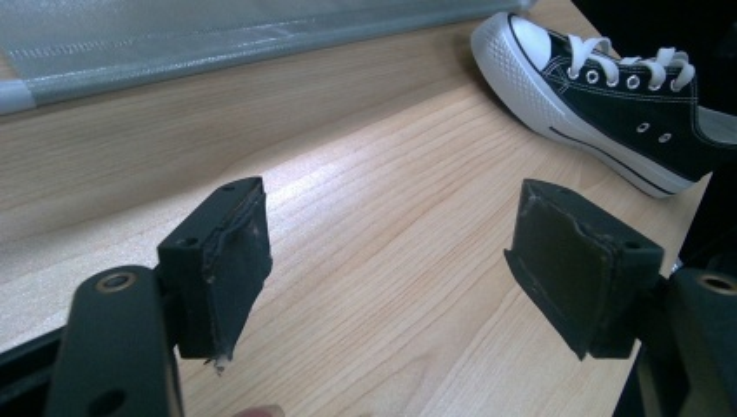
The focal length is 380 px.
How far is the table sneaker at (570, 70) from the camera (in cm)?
30.3
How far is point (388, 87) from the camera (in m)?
0.256
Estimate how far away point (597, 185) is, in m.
0.322
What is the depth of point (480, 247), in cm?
22.8
